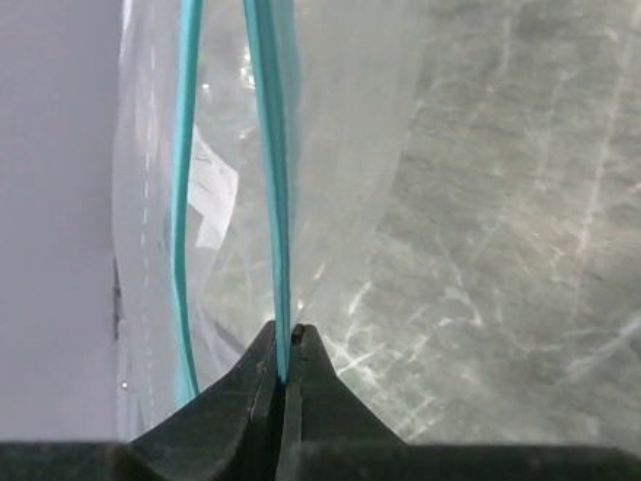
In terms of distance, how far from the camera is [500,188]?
10.50 inches

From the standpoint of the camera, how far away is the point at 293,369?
10.8 cm

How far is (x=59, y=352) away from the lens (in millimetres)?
539

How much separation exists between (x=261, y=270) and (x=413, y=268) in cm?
12.4

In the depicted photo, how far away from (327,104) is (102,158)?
0.24 m

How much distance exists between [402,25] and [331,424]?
0.778ft

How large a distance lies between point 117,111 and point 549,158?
342 mm

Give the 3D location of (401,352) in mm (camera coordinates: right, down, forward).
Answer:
(42, 58, 328)

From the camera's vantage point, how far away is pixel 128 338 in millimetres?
557

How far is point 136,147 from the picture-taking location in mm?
489

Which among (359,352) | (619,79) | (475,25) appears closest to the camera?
(619,79)

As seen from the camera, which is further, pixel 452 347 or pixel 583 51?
pixel 452 347

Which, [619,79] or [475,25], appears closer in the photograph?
[619,79]

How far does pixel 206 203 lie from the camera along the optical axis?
43.0cm

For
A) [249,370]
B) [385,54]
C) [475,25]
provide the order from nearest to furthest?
[249,370] < [475,25] < [385,54]

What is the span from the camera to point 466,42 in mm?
264

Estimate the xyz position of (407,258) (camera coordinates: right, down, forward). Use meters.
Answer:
(0.043, 0.009, 0.313)

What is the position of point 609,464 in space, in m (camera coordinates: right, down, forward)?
(0.015, 0.012, 0.033)

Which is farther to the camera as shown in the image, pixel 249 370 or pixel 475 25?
pixel 475 25

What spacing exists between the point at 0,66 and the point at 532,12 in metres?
0.34

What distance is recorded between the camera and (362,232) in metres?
0.33

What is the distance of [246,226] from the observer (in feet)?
1.33

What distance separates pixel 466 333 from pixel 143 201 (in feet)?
0.99
